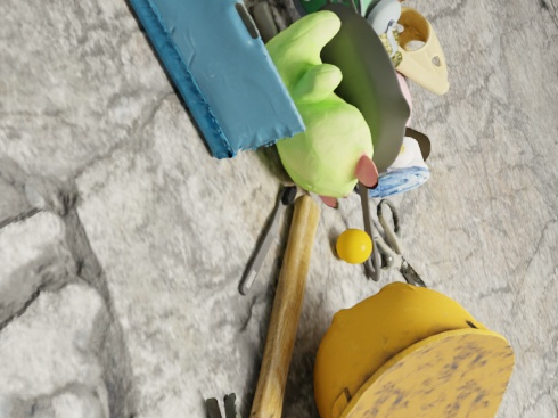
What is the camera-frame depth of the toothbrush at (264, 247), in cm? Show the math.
Opposite edges: (291, 185), (241, 295)
Actual span across the line of sight: about 12.2 cm
Span in pixels = sqrt((291 - 241)^2 + (295 - 185)^2) = 121 px
Focal length: about 1040 px
Distance from the camera = focal length * actual span / span in pixels = 1040 * 12.2 / 121 = 104.9 cm
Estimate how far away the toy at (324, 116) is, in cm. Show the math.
Opposite edges: (286, 27), (335, 206)
Actual span across the line of sight: about 19.5 cm
Span in pixels = sqrt((335 - 286)^2 + (206 - 27)^2) = 186 px
Distance from the camera = focal length * actual span / span in pixels = 1040 * 19.5 / 186 = 109.0 cm
